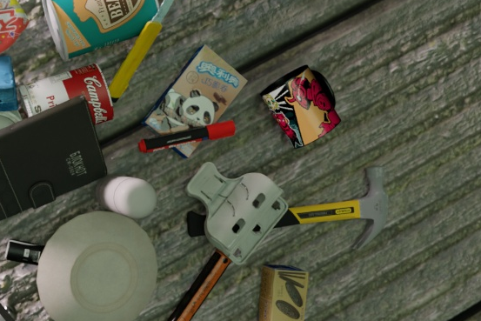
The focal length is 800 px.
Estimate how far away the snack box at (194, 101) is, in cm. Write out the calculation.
Edges: (235, 69), (173, 149)
True size across the line of sight ≈ 15.3 cm
Size in pixels = √((235 - 173)² + (149 - 69)²) = 101 px
Distance from the camera = focal length × true size / size in pixels = 800 × 15.3 / 101 = 121.2 cm
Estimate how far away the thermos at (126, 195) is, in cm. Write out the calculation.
Edges: (97, 184), (156, 206)
True size across the line of sight ≈ 8.6 cm
Size in pixels = √((156 - 97)² + (206 - 184)²) = 63 px
Distance from the camera = focal length × true size / size in pixels = 800 × 8.6 / 63 = 109.2 cm
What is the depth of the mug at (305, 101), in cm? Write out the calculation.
Edges: (284, 75), (323, 136)
True size across the line of sight ≈ 11.0 cm
Size in pixels = √((323 - 284)² + (136 - 75)²) = 72 px
Distance from the camera = focal length × true size / size in pixels = 800 × 11.0 / 72 = 122.2 cm
